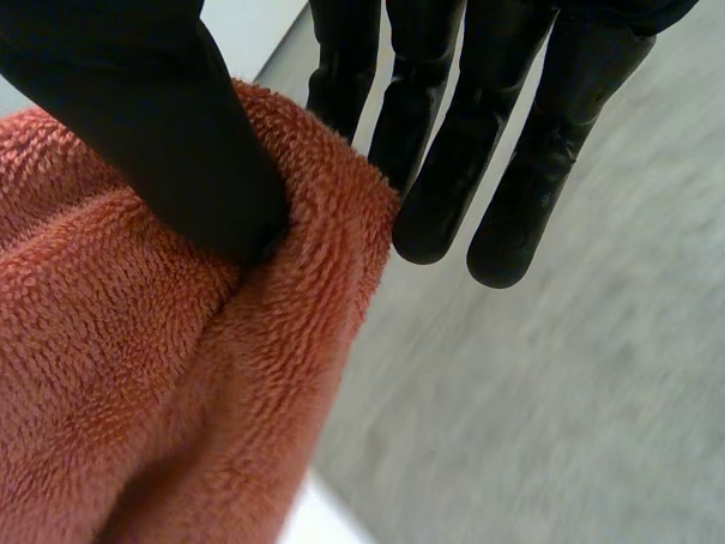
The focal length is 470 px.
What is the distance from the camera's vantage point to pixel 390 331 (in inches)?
27.14

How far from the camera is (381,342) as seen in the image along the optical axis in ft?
2.267

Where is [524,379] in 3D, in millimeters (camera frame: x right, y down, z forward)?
(205, 136, 601)

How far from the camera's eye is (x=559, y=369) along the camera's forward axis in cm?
58.7

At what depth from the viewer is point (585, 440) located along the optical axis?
22.03 inches

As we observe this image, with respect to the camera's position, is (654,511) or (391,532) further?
(391,532)

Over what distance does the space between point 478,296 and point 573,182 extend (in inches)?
7.68

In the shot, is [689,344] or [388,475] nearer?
[689,344]

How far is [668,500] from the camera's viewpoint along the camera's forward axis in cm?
51.5

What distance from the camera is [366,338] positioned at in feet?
2.302

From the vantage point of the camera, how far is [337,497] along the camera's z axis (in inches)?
26.32

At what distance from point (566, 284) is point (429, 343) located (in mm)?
195

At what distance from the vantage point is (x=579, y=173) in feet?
2.058

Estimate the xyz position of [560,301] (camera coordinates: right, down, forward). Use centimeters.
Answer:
(25.2, 3.8, 60.4)

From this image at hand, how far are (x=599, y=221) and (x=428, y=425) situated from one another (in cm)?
34.8

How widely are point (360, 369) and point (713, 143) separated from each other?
1.755 ft

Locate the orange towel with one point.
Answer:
[132, 398]
